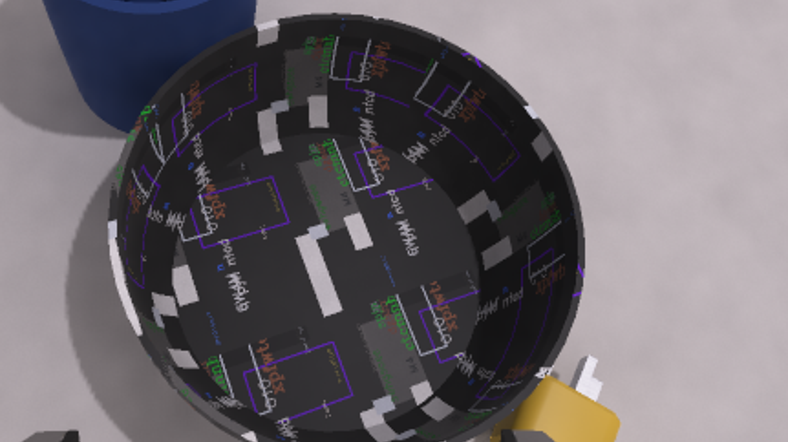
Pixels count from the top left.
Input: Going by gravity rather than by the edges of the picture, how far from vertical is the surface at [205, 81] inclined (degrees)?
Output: 2
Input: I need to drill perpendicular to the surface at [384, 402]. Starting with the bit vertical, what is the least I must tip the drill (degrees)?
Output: 0
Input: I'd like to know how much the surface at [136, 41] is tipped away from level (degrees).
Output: 89
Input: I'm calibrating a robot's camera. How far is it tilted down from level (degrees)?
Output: 66
